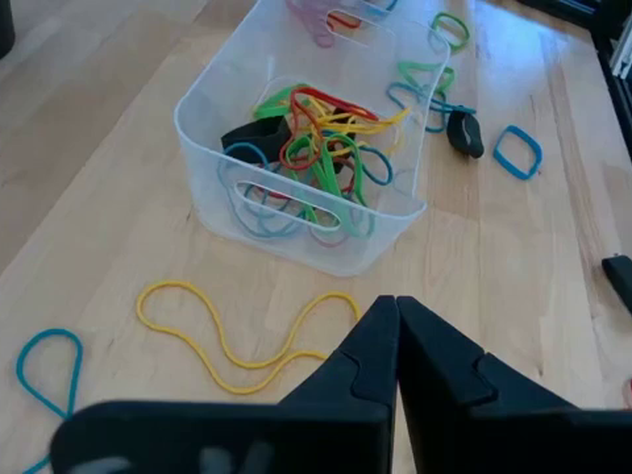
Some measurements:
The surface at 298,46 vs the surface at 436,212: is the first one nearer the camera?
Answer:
no
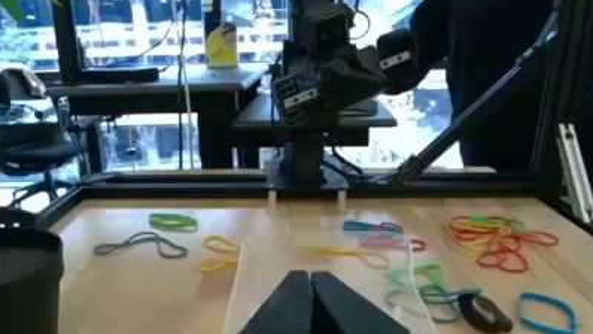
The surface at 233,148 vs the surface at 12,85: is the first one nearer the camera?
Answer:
yes
